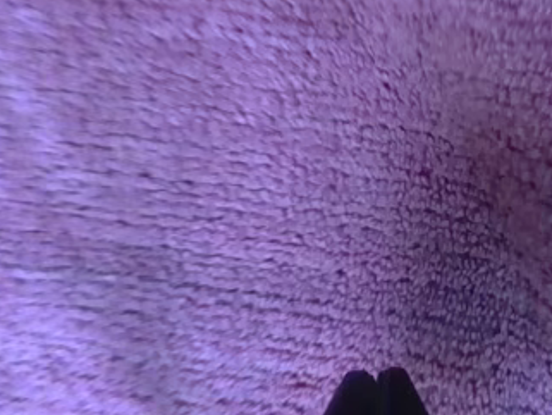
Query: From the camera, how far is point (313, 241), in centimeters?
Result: Approximately 10.8cm.
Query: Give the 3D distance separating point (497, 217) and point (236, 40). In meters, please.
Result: They're about 0.058m apart.
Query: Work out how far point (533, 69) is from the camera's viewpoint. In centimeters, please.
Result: I'd estimate 9.2cm.
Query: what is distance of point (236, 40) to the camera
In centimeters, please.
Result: Estimated at 10.3cm.
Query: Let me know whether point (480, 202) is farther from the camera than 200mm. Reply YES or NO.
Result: NO.
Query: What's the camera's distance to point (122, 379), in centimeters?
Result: The camera is 12.6cm from point (122, 379).
